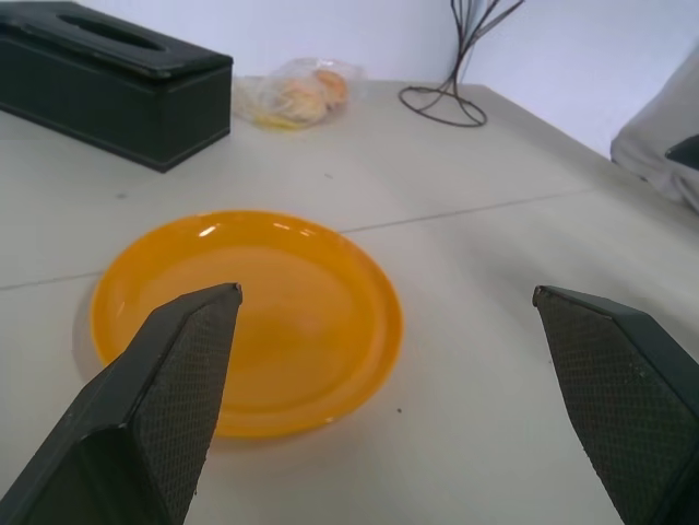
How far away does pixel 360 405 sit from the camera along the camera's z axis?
264 millimetres

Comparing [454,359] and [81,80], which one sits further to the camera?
[81,80]

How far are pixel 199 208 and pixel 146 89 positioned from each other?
4.52 inches

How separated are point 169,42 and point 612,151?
0.73m

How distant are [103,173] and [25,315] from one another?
18.9 cm

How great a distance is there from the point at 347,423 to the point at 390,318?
0.08 meters

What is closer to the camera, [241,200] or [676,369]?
[676,369]

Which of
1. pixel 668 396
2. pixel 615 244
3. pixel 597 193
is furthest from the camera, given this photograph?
pixel 597 193

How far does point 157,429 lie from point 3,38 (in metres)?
0.50

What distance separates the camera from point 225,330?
9.2 centimetres

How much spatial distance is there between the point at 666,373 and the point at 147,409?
0.249ft

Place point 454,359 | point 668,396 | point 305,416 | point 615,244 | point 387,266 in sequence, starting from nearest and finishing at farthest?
point 668,396 < point 305,416 < point 454,359 < point 387,266 < point 615,244

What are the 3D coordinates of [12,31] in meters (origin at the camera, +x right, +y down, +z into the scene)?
(-0.310, -0.213, 0.389)

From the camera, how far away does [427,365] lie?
29.8 centimetres

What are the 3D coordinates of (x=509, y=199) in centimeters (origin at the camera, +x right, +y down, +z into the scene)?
(19.7, -8.1, 54.1)

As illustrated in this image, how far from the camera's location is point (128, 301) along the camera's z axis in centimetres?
27.9

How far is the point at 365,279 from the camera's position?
0.34m

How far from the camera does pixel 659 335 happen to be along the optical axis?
0.07 meters

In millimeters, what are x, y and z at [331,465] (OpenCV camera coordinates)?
(-11, 108, 231)

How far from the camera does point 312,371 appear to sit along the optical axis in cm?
27.2

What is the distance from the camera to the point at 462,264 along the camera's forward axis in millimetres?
406

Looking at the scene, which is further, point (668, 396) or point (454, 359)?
point (454, 359)

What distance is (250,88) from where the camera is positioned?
23.34 inches
